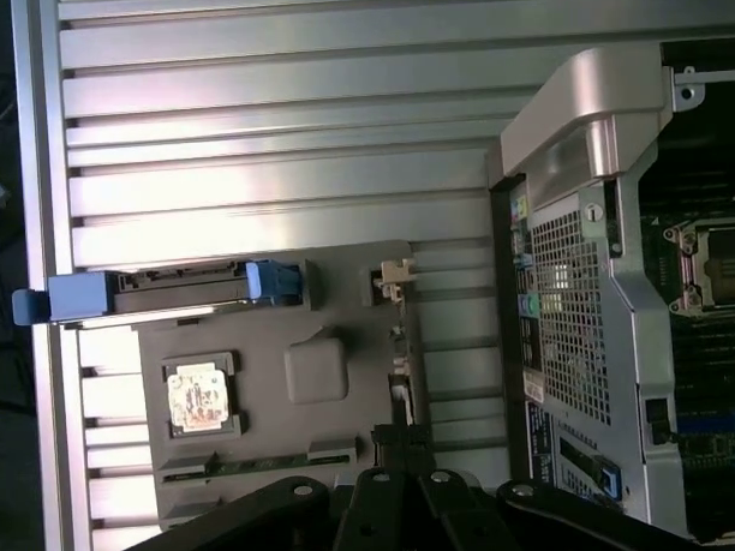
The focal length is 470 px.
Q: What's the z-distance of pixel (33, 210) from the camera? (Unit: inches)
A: 14.7 in from the camera.
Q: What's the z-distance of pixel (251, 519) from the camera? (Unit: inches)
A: 3.4 in from the camera.
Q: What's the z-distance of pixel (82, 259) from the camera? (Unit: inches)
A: 14.6 in from the camera.
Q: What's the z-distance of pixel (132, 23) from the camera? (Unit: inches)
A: 14.9 in from the camera.
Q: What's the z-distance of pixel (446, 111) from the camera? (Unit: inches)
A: 14.9 in from the camera.
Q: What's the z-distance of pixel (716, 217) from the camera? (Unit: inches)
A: 14.0 in from the camera.
